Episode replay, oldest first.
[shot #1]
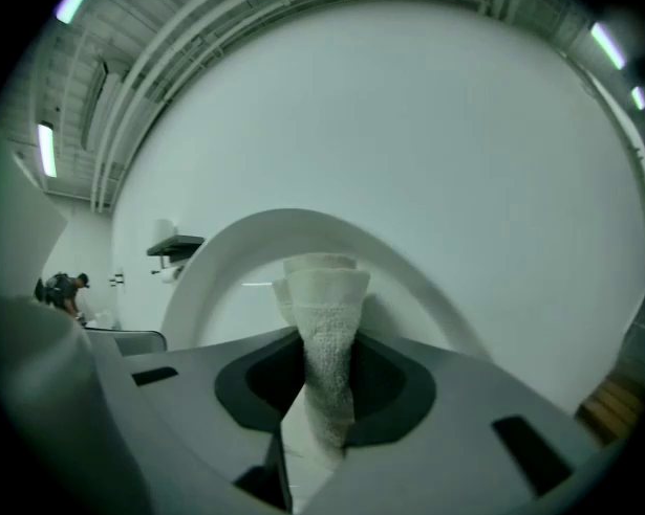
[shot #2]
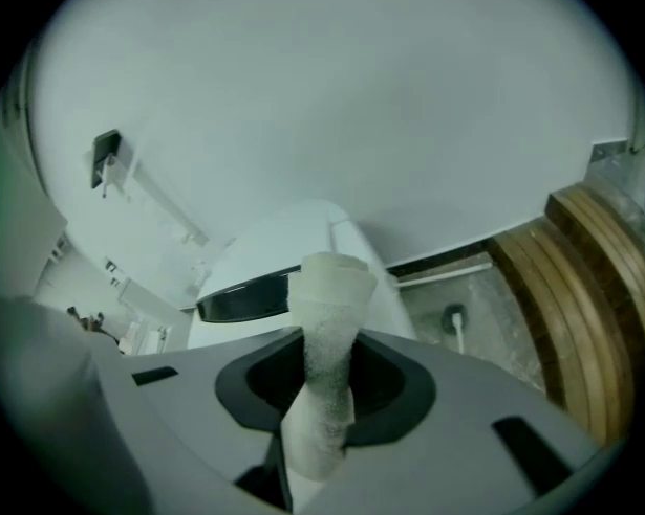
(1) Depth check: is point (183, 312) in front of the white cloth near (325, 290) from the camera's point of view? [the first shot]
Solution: Nope.
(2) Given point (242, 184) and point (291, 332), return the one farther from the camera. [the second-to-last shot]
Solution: Point (242, 184) is further away.
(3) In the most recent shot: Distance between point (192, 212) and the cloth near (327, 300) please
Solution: Around 0.617 m.
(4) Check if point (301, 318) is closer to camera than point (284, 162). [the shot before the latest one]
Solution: Yep.
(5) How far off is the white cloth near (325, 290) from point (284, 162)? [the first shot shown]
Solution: Close to 0.330 m.
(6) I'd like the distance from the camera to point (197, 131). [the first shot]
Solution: About 0.453 m from the camera.
